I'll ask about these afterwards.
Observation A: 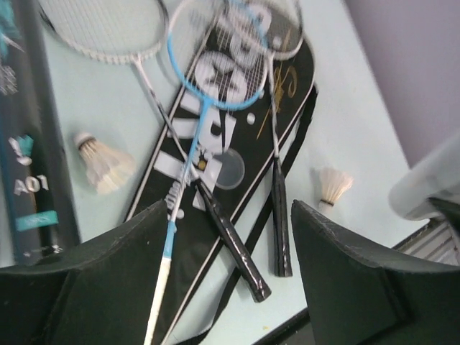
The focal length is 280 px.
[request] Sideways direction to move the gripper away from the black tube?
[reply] right
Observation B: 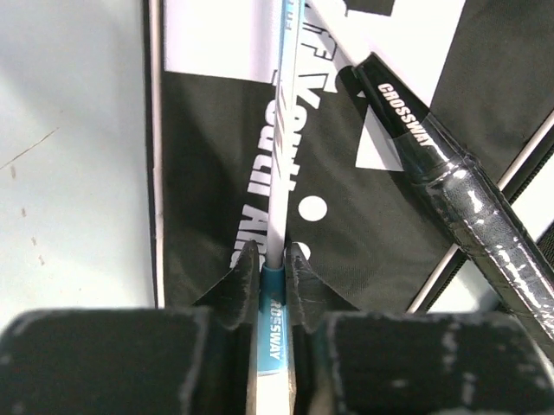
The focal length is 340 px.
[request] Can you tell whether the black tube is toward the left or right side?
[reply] right
